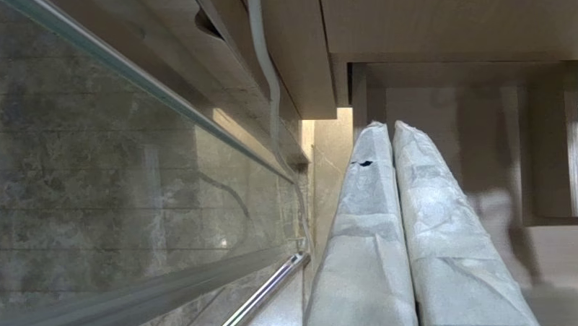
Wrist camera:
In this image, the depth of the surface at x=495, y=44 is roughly 16.7 inches.
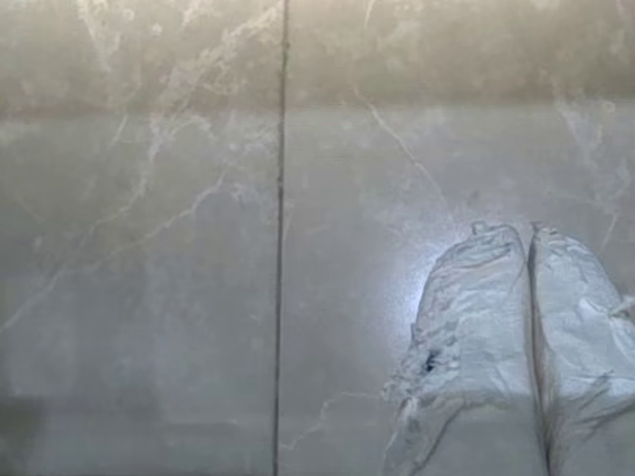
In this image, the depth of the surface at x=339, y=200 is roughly 29.7 inches.
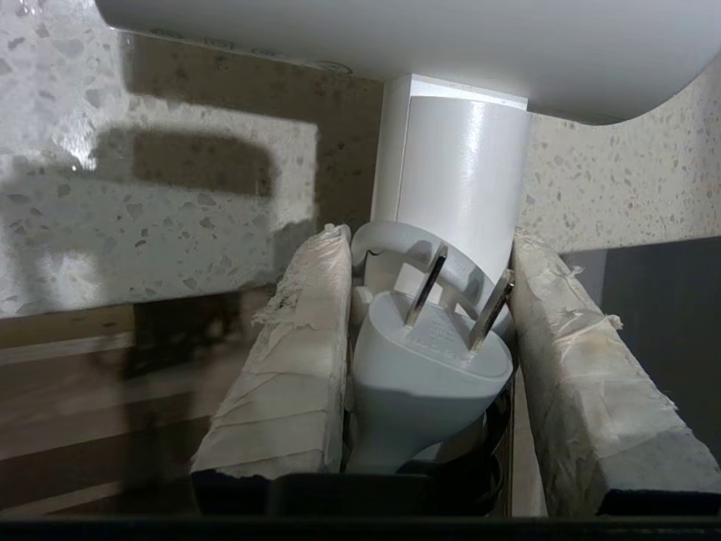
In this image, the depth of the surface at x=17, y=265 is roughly 5.1 inches.
